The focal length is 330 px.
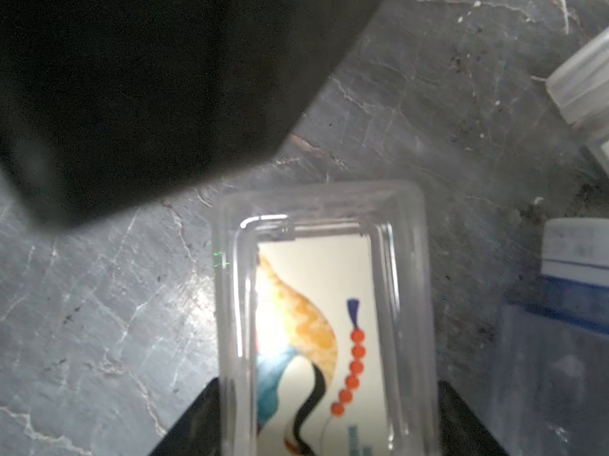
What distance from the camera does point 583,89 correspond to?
0.09 m

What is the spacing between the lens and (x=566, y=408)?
82mm

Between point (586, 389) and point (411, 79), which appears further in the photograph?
point (411, 79)

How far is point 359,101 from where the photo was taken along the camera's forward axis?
13.4cm

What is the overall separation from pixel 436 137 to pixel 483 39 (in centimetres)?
4.5

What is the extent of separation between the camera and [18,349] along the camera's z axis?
0.15m

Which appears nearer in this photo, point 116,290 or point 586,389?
point 586,389

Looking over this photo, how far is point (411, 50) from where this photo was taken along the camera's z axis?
132mm

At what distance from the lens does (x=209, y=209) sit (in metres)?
0.14

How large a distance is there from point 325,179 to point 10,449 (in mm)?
166

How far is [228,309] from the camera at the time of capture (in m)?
0.15

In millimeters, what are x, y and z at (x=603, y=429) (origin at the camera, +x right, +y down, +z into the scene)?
(74, 46, 77)

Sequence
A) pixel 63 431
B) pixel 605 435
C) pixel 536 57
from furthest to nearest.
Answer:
pixel 63 431
pixel 536 57
pixel 605 435

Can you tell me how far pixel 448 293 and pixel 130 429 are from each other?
0.453ft

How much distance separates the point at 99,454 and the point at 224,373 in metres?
0.06

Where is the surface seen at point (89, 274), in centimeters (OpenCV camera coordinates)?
(-8.9, 1.8, 14.8)

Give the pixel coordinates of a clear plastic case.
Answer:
(324, 298)

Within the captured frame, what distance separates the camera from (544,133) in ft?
0.41
